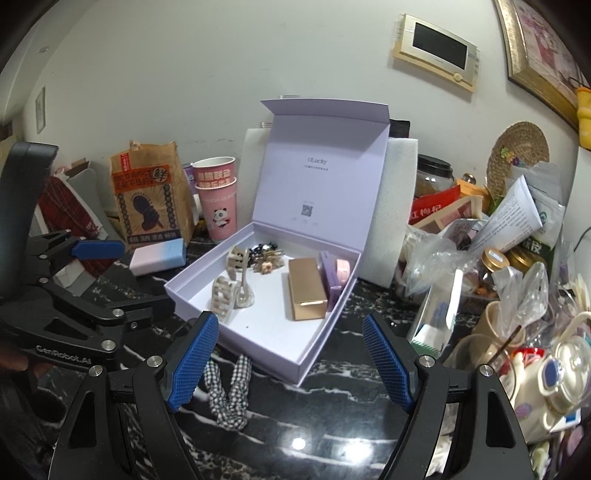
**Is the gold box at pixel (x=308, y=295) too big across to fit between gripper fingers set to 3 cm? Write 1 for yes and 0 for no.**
1

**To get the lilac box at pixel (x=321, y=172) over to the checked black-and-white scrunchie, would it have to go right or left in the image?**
left

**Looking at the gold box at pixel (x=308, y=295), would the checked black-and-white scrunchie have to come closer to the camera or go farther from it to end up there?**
farther

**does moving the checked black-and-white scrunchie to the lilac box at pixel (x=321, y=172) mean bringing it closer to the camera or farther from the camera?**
farther

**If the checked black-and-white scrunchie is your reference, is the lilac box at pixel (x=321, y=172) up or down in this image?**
up

